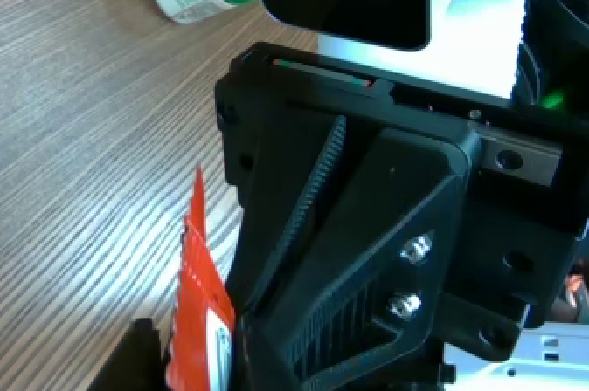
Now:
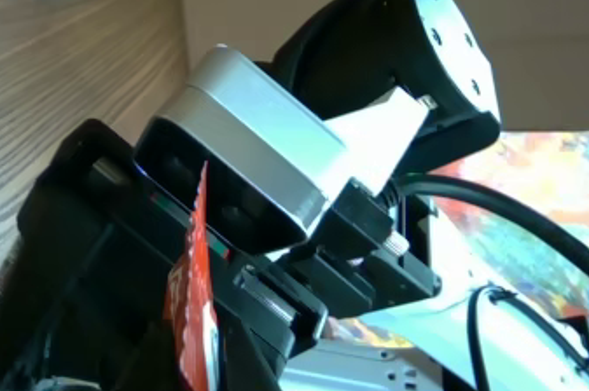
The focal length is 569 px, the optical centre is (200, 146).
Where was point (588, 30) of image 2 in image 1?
out of view
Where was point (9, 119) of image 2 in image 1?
[201, 145]
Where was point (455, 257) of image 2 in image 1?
out of view
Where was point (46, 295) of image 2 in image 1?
moved
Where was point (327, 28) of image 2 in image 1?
moved
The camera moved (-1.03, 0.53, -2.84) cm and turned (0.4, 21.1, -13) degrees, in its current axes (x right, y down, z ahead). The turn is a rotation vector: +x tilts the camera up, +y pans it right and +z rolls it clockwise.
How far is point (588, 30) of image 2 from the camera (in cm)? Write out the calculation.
Same point in image 1: out of view, so can't triangulate
Depth by eye ≈ 75.9 cm
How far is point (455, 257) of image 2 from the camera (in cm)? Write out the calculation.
Same point in image 1: out of view, so can't triangulate
Depth by eye ≈ 29.5 cm
